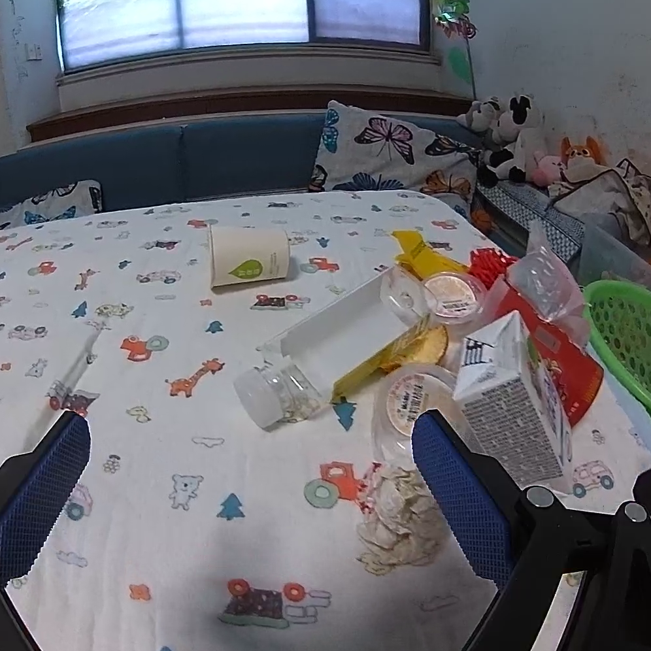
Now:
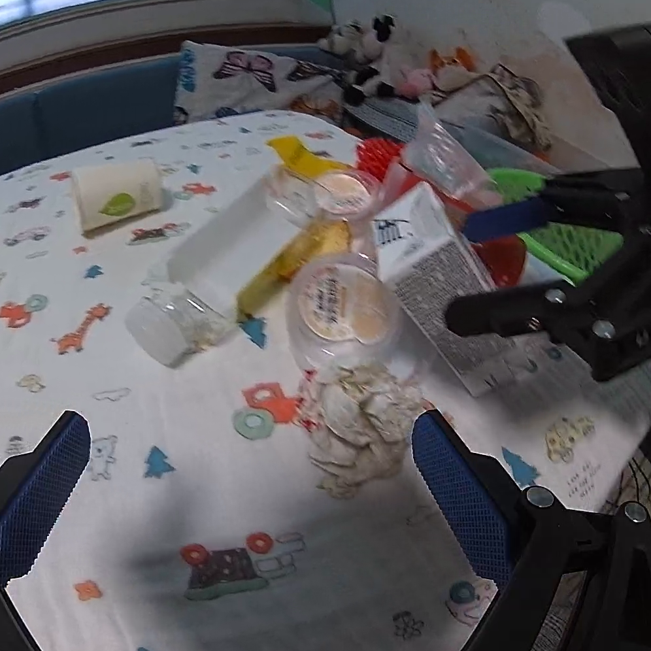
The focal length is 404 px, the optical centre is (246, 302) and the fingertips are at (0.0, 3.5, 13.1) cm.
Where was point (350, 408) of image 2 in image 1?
[398, 503]
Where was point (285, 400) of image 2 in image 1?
[353, 481]
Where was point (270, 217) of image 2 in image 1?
[381, 309]
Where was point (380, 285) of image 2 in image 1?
[453, 402]
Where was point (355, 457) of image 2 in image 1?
[394, 543]
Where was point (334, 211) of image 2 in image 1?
[440, 313]
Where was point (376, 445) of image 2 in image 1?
[413, 537]
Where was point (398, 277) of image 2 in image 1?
[468, 399]
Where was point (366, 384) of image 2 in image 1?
[417, 486]
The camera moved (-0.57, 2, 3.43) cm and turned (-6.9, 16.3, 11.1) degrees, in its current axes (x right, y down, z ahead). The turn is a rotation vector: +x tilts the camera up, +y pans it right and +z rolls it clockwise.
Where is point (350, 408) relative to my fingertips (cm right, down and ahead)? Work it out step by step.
In image 1: (398, 503)
Lens distortion: too large to triangulate
Depth ≈ 15.5 cm
Right of the camera ≈ 4.2 cm
Down from the camera ≈ 4.3 cm
Offset = (right, down, depth) − fingertips = (4.2, 4.3, 15.5) − (0.0, 3.5, 13.1) = (4.2, 0.8, 2.4) cm
Between the fingers? no
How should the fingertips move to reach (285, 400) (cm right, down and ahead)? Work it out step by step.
In image 1: (353, 481)
Lens distortion: too large to triangulate
Depth ≈ 21.9 cm
Right of the camera ≈ 2.2 cm
Down from the camera ≈ 5.5 cm
Offset = (right, down, depth) − fingertips = (2.2, 5.5, 21.9) − (0.0, 3.5, 13.1) = (2.2, 2.0, 8.8) cm
Between the fingers? no
